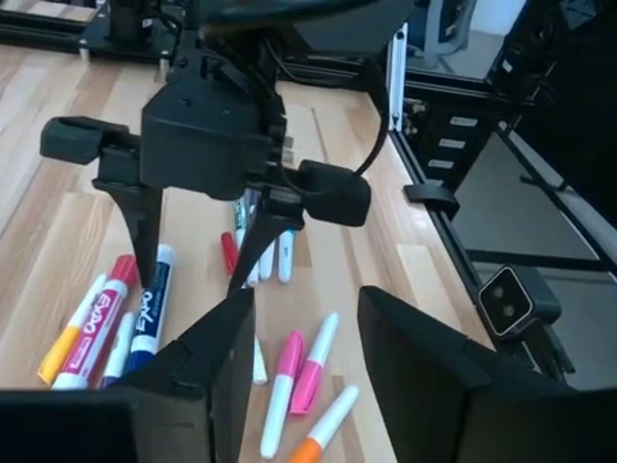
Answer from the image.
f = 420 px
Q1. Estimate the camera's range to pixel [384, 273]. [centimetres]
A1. 37.8 cm, roughly.

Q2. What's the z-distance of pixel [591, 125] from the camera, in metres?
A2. That's 2.160 m.

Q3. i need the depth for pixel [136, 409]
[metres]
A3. Pixel [136, 409] sits about 0.034 m away.

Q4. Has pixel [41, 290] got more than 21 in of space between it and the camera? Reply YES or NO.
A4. NO

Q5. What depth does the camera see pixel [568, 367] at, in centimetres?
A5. It's about 30.1 cm away.

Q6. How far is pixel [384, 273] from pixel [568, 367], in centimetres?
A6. About 14.7 cm.

